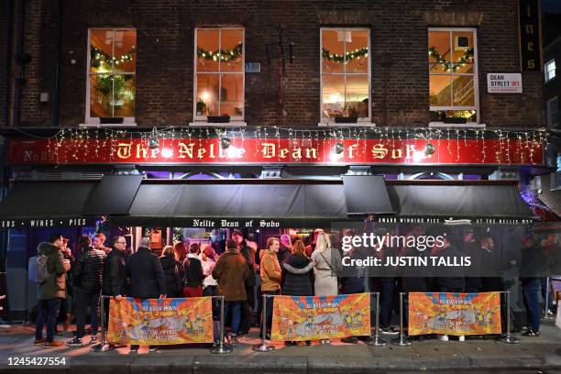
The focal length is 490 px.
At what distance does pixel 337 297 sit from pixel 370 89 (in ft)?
18.1

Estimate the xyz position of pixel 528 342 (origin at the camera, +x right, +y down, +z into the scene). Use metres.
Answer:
(4.51, 2.83, 8.84)

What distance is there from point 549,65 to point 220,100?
72.9 feet

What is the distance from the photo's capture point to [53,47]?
11758 millimetres

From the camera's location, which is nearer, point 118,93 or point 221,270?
point 221,270

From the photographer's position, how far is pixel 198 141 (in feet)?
36.9

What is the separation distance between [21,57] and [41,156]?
8.28 feet

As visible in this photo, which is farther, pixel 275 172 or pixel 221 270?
pixel 275 172

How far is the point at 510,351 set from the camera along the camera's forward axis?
8188 mm

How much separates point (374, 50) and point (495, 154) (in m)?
3.73

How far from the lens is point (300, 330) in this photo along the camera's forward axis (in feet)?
27.4

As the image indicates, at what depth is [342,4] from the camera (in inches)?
463

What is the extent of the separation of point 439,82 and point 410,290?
5502 millimetres

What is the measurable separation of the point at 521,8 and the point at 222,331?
10240 millimetres

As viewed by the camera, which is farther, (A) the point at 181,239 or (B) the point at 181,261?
(A) the point at 181,239

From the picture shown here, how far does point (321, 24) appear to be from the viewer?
1166 centimetres

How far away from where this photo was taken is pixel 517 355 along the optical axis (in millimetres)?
7965

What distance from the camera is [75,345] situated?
8.64 meters

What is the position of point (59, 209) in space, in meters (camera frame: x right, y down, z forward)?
(-4.76, 0.48, 10.45)

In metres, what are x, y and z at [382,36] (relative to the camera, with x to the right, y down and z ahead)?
(2.47, -3.64, 11.73)

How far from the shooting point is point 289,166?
445 inches
